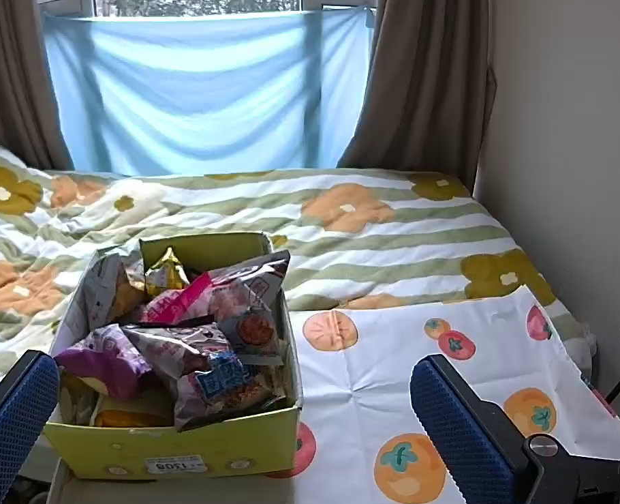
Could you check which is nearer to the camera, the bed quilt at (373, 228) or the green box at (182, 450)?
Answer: the green box
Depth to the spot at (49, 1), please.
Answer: 1.29 metres
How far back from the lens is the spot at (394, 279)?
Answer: 1.13 metres
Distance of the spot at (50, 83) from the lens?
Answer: 1.33 metres
